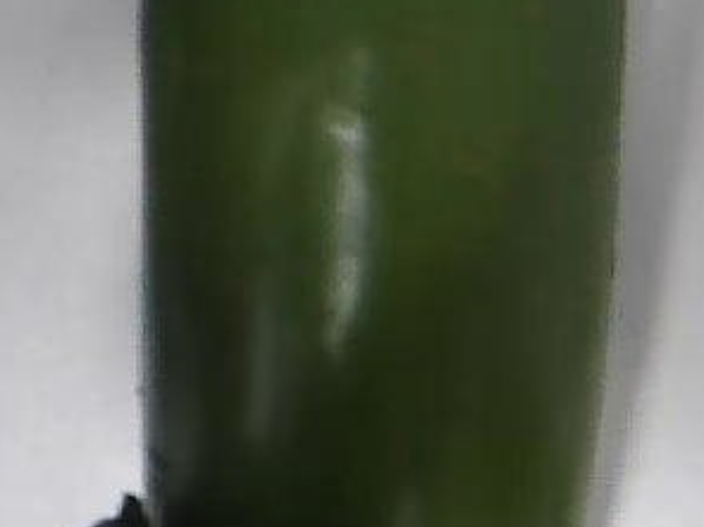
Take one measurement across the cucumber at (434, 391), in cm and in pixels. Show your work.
Real span ≈ 4.4 cm
Edges: (149, 391), (600, 391)
Span in the image = 600 − 149 = 451 px
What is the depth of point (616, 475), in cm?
14.6
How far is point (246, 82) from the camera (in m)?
0.097
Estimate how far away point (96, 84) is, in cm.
14.1
